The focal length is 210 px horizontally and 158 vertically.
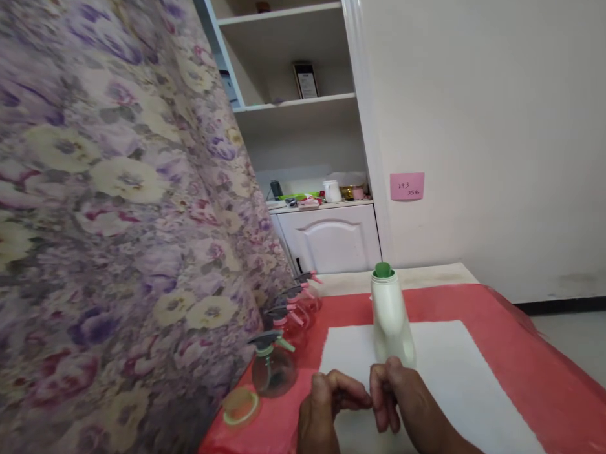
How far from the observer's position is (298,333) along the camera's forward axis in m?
0.564

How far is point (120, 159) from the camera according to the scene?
46.2 centimetres

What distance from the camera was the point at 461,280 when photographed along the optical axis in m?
0.704

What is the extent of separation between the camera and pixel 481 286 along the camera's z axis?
63.4 cm

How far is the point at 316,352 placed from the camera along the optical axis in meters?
0.551

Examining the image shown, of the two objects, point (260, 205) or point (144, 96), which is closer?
point (144, 96)

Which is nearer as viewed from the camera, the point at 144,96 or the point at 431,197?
the point at 144,96

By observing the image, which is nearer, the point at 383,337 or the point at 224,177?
the point at 383,337

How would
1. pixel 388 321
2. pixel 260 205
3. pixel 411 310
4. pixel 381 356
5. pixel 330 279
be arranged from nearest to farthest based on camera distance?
pixel 388 321
pixel 381 356
pixel 411 310
pixel 260 205
pixel 330 279

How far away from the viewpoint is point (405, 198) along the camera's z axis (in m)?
0.796

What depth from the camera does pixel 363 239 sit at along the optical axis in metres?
0.912

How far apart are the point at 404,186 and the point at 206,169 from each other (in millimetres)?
668

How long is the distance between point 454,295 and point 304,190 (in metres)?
0.986

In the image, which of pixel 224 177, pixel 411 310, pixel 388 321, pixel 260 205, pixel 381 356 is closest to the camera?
pixel 388 321

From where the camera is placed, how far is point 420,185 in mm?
755

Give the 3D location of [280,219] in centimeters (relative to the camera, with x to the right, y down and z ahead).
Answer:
(-8.6, -4.6, 97.1)

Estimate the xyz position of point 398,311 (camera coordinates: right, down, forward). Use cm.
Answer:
(19.5, 23.1, 40.2)

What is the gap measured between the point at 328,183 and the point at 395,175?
11.44 inches

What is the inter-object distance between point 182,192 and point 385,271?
0.474 meters

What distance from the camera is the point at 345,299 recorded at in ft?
2.495

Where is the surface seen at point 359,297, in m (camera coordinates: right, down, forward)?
(0.208, 0.343, 0.755)

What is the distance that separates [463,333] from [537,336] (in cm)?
18.0

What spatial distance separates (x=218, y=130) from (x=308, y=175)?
1.950ft
